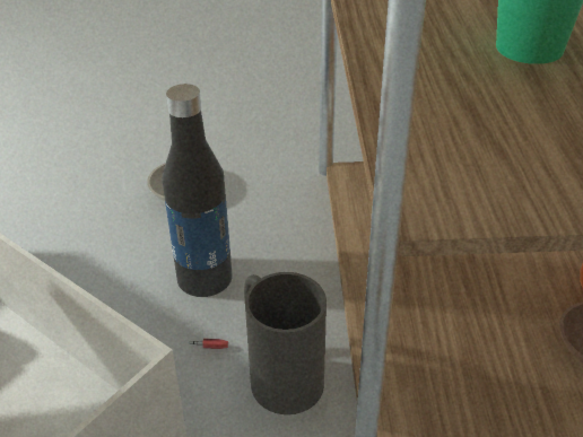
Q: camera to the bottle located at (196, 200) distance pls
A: 68.8 centimeters.
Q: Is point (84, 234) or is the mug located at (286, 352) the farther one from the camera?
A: Point (84, 234).
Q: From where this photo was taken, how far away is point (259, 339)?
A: 60.9 centimeters.
